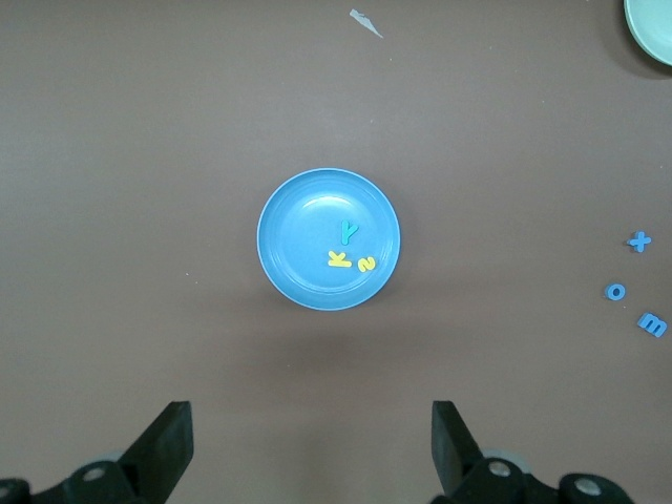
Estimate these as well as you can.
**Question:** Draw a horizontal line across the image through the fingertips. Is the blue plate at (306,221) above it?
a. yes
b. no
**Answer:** a. yes

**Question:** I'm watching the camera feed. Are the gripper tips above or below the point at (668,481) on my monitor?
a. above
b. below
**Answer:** a. above

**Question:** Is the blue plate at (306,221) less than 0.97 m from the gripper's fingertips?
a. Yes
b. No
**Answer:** a. Yes

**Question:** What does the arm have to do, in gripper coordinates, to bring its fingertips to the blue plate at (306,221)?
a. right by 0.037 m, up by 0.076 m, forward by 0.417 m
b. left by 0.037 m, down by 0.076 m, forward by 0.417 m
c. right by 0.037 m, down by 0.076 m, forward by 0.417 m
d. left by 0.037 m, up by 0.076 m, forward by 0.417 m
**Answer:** d. left by 0.037 m, up by 0.076 m, forward by 0.417 m

